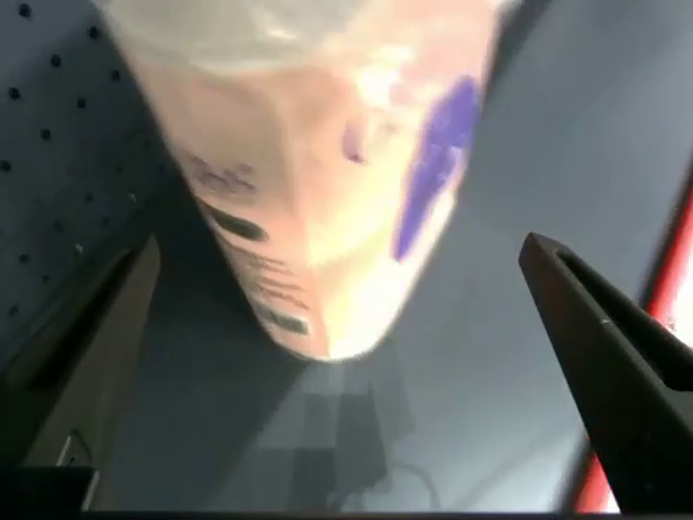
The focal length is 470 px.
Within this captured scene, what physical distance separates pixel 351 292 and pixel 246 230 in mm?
58

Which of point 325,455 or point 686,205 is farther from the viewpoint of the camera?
point 686,205

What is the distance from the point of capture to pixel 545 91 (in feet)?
1.151

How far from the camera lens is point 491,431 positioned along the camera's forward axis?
230 mm

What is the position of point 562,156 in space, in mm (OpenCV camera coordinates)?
(139, -66, 317)

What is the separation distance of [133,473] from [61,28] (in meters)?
0.223

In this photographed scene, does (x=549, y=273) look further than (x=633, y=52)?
No

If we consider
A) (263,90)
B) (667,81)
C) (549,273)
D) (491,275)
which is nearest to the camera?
(263,90)

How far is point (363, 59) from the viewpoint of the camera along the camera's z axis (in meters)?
0.102

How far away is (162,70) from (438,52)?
0.075 m

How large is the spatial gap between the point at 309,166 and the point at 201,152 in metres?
0.026

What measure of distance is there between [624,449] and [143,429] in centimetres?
22.7

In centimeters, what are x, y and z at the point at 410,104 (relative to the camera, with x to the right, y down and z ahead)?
(1.7, -4.1, 12.8)

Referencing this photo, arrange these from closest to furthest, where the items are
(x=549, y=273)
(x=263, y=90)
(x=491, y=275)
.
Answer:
(x=263, y=90) → (x=549, y=273) → (x=491, y=275)

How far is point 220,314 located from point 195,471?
86 mm

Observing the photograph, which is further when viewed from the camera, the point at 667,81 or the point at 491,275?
the point at 667,81

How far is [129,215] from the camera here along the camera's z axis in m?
0.303

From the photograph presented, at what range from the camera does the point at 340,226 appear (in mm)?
142

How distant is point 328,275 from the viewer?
162 mm

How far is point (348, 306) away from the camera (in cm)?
19.0

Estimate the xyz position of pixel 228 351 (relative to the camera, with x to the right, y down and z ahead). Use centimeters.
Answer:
(-6.6, 5.2, 26.0)

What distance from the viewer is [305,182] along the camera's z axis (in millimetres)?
118

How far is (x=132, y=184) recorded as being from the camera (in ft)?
0.967
